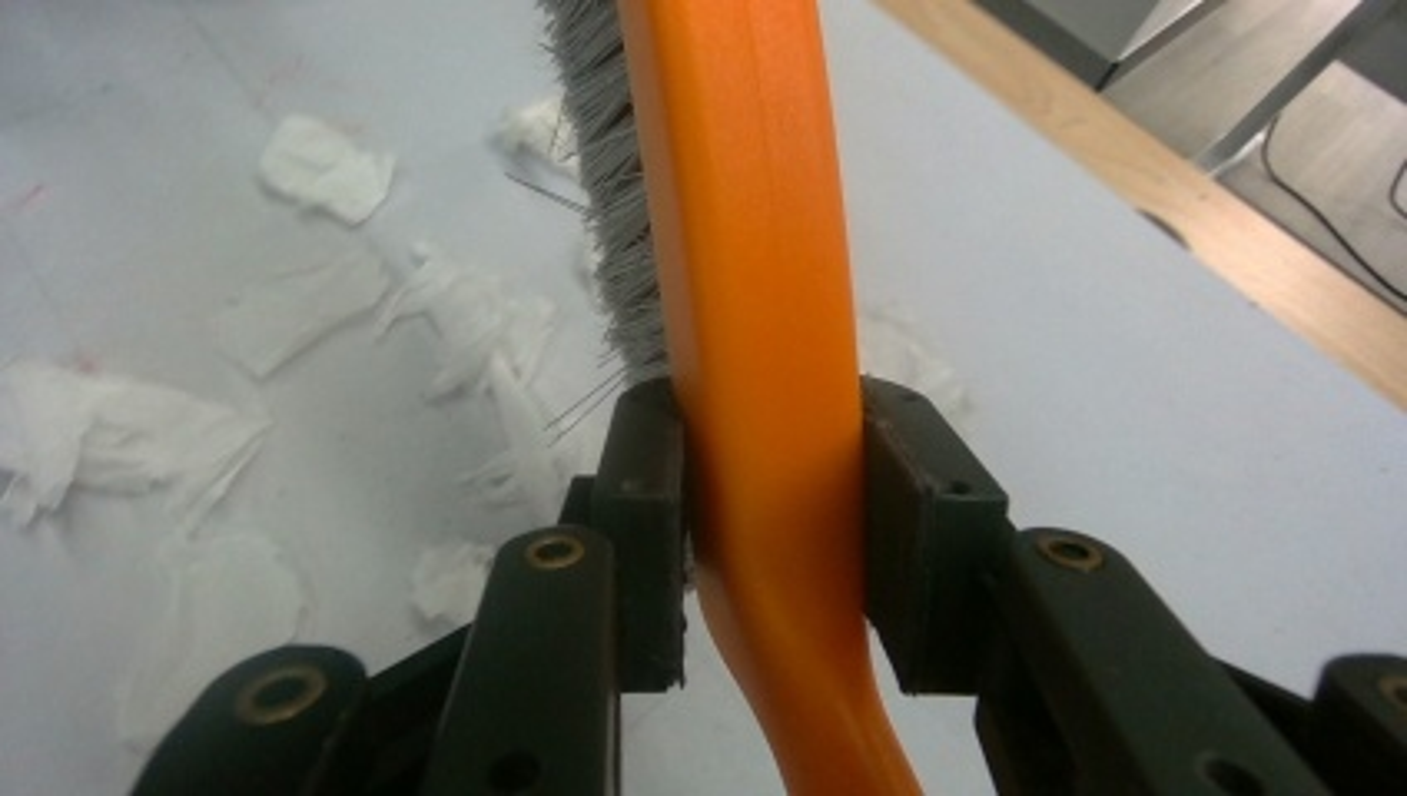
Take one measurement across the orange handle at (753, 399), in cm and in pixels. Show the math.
Real size ~ 2.2 cm
Edge pixels: (684, 409), (859, 386)
Size in the image = sqrt((859 - 684)**2 + (409 - 386)**2) = 177 px
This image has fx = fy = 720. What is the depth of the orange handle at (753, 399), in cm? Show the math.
Distance from the camera = focal length * real size / size in the image = 720 * 2.2 / 177 = 8.9 cm
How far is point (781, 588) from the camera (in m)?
0.09
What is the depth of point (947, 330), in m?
0.28
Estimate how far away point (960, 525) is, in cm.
7.4
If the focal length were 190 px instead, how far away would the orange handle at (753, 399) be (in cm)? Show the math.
Distance from the camera = focal length * real size / size in the image = 190 * 2.2 / 177 = 2.4 cm
